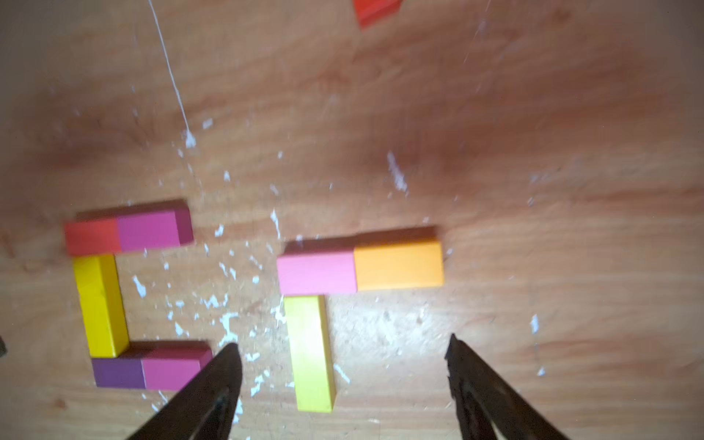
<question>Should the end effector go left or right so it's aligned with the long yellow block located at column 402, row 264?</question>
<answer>Right</answer>
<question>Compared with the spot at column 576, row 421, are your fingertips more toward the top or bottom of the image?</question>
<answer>Top</answer>
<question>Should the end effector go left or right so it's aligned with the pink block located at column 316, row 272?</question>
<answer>Left</answer>
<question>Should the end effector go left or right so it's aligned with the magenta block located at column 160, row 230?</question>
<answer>Left</answer>
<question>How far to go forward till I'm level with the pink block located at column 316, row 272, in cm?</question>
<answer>8.6 cm</answer>
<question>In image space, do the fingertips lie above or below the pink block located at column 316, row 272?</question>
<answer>Below</answer>
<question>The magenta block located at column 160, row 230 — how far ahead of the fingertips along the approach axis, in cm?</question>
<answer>11.6 cm</answer>
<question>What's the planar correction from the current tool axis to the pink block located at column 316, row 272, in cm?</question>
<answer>Left: 2.3 cm; down: 3.0 cm</answer>
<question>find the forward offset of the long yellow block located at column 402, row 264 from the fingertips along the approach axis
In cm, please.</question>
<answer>7.9 cm</answer>
